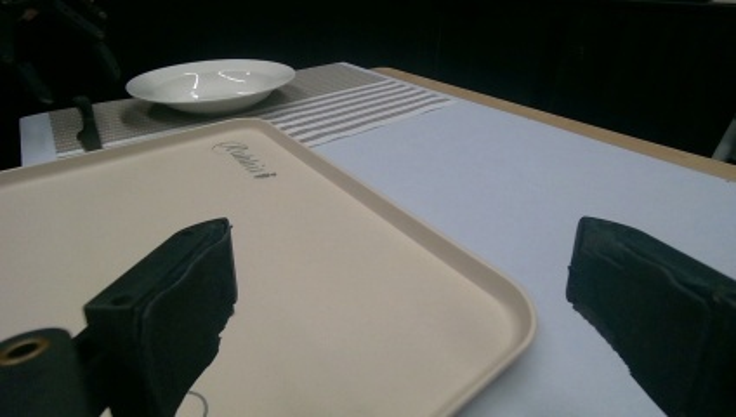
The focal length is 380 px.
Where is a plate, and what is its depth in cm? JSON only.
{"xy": [205, 87], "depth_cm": 54.5}
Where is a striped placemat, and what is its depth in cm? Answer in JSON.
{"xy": [341, 99], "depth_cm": 52.8}
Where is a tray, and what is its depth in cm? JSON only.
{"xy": [379, 325], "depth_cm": 20.4}
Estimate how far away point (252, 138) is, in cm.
40.9
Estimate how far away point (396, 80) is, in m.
0.609
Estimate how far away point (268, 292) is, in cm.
22.5
